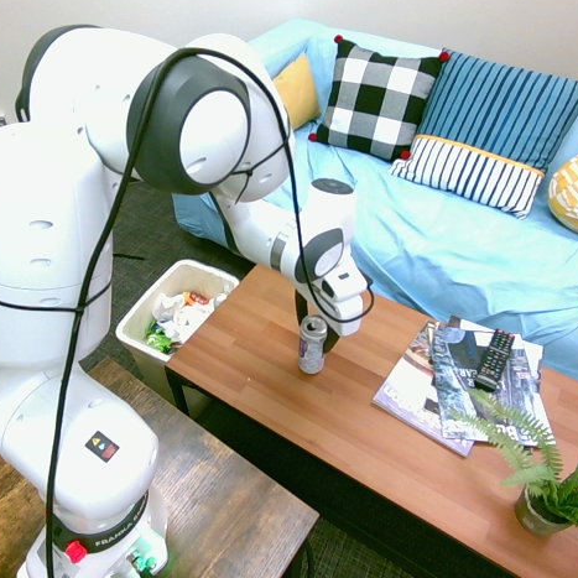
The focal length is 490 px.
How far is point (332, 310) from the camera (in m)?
0.866
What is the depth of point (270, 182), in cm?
54.0
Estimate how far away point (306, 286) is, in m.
0.929
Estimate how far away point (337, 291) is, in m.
0.810
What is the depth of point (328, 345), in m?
0.942
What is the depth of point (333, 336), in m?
0.920
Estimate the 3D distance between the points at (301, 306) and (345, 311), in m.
0.176
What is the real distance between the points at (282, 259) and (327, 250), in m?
0.067
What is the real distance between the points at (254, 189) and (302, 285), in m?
0.421
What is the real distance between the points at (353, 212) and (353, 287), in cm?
12.7
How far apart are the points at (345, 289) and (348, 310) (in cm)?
3.9
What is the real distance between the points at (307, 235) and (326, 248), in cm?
3.3
